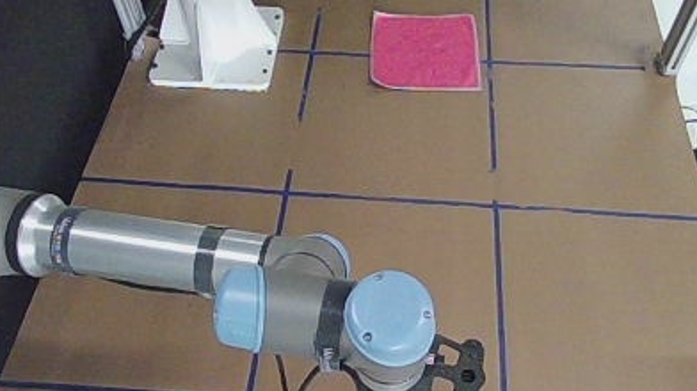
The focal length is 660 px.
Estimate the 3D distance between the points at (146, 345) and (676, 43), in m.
1.19
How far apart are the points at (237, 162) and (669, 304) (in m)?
0.83
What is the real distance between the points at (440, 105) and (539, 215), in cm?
33.1
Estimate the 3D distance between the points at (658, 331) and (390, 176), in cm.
54.7
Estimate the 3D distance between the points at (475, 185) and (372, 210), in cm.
20.8
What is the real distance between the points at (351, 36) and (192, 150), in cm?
46.4
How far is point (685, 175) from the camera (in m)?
1.28
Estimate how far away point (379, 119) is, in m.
1.36
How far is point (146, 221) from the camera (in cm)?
72.7
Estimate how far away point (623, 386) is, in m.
1.03
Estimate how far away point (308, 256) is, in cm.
66.3
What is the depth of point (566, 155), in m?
1.30
